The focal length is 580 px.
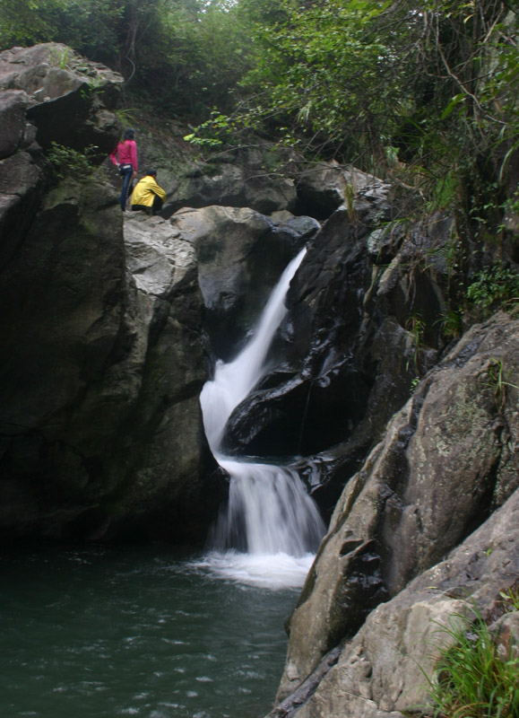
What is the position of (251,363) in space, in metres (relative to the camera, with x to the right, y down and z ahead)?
(-0.18, 0.09, 13.01)

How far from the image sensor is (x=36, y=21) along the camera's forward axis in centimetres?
1694

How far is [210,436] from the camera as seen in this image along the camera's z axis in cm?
1130

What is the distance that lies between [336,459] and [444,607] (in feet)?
22.2

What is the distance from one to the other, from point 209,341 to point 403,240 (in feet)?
18.9

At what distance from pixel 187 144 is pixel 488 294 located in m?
15.7

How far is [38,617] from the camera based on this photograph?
229 inches

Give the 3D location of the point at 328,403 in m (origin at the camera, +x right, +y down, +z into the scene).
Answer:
(1.27, 0.82, 10.69)

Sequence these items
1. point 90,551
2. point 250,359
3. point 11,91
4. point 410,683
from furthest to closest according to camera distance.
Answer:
point 250,359
point 90,551
point 11,91
point 410,683

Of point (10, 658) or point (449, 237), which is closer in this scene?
point (10, 658)

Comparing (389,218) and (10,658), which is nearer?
(10,658)

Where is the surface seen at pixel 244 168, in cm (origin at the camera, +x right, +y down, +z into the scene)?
(-50, -622, 1898)

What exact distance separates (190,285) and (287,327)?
3.55 m

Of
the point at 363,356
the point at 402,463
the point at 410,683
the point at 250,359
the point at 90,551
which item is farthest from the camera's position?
the point at 250,359

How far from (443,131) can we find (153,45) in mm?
17603

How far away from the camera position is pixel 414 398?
4.87 m

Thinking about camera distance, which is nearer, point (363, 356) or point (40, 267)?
point (40, 267)

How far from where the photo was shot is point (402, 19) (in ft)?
24.3

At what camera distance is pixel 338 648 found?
365cm

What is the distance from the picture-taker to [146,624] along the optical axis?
5.82 metres

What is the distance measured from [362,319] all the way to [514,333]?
6.41 meters

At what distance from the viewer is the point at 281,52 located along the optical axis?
12.9 metres

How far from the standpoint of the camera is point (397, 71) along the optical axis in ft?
24.8
